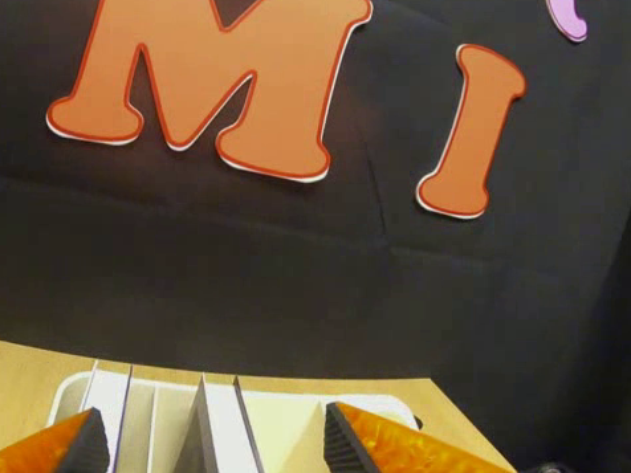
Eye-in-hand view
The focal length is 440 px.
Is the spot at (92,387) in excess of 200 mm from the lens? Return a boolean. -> true
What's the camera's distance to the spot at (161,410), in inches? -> The spot at (161,410) sits about 13.1 in away.
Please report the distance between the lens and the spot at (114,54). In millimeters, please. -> Maybe 396 mm.
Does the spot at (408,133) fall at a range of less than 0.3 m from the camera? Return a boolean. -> false
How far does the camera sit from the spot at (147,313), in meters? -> That's 0.557 m.
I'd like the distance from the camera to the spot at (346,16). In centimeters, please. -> About 46.1 cm.
